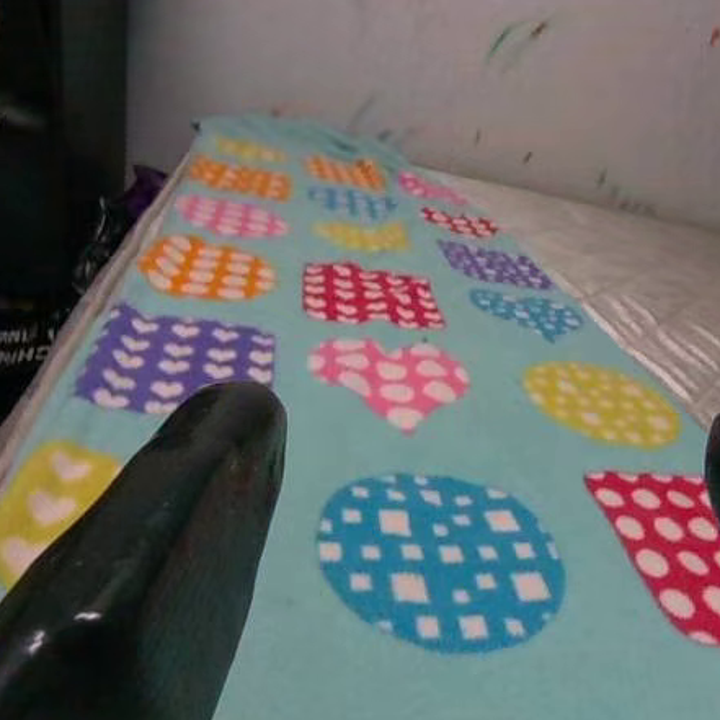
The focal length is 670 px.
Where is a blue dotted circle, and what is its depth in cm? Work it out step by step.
Location: (441, 562)
Endpoints: (319, 533), (563, 594)
Size in pixels = √((563 − 319)² + (594 − 533)²) = 252 px
Real size ≈ 12.6 cm
Depth = focal length × real size ÷ size in pixels = 670 × 12.6 ÷ 252 = 33.5 cm
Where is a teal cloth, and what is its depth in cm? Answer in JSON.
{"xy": [608, 693], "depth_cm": 28.6}
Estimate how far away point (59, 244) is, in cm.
95.9
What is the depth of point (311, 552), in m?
0.316
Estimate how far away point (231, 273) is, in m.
0.592
